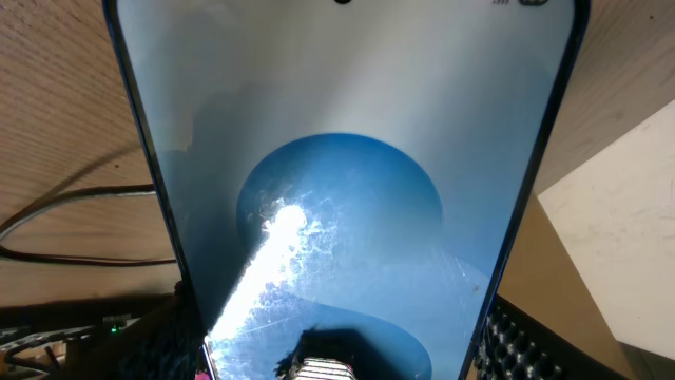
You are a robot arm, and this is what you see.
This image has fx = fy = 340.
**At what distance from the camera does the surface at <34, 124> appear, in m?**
Around 0.126 meters.

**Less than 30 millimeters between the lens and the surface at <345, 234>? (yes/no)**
No.

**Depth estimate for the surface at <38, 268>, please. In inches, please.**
Roughly 10.2 inches.

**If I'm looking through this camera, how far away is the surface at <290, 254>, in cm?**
7.5 centimeters or so.

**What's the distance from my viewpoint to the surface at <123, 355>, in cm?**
6.8 centimeters.

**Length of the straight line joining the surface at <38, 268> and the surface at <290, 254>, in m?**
The distance is about 0.292 meters.

